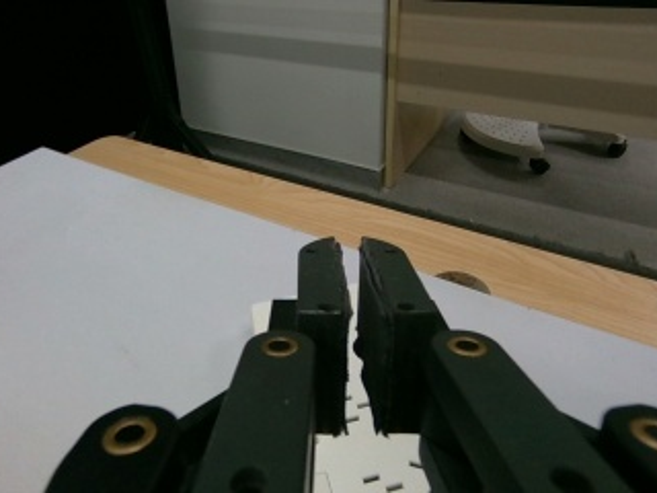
Tell me the distance between point (575, 210) and point (545, 25). Give it in m. Roughly is fine. ~0.6 m
Between point (575, 210) and point (545, 25), what's closest to the camera? point (545, 25)
Guess how far point (477, 54) is from the lens. Give it in m. Roughly is fine. ~1.2 m
Based on this photo, what's the distance between point (469, 177) and point (138, 457)? Give it in m. Roughly is fine. ~1.7 m
3.6 m — is point (518, 177) closer than that to the camera? (yes/no) yes
